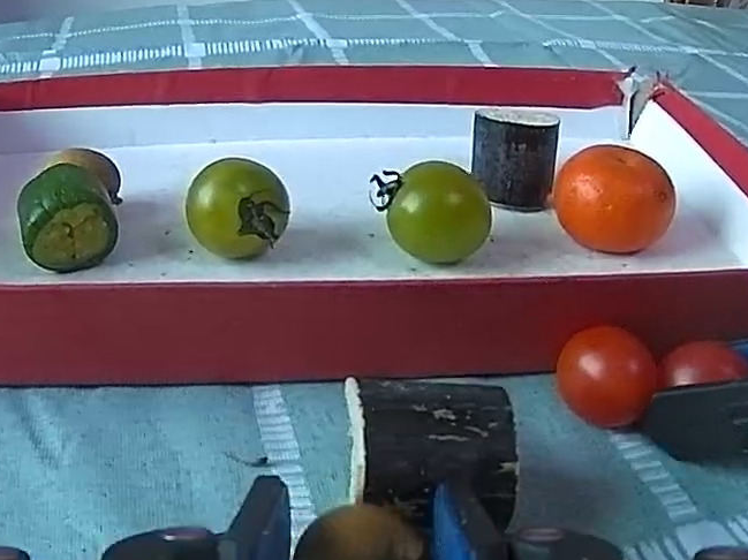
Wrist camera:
The real-world width of the orange is close to 1.8 inches.
Of the orange and the small brown round fruit at (362,558), the more remote from the camera is the orange.
